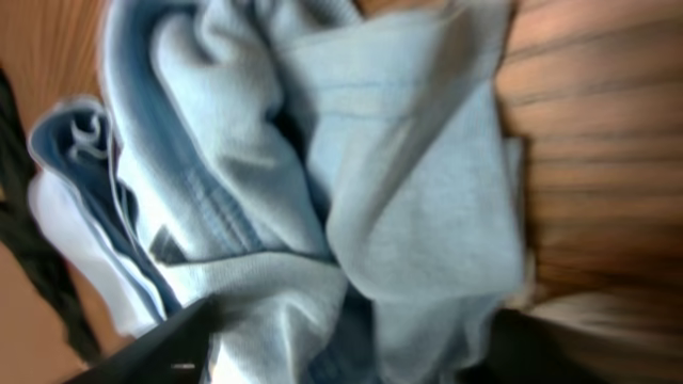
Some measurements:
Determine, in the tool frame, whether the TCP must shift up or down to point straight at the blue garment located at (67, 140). It's up.
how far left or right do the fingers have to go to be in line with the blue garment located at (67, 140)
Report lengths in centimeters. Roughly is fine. Around 14cm to the left.
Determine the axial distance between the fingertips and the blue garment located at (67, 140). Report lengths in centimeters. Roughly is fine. Around 10cm to go.
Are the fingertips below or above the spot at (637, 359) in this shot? In the shot, the fingertips are above the spot at (637, 359).
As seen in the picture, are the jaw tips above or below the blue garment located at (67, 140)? In the picture, the jaw tips are below the blue garment located at (67, 140).
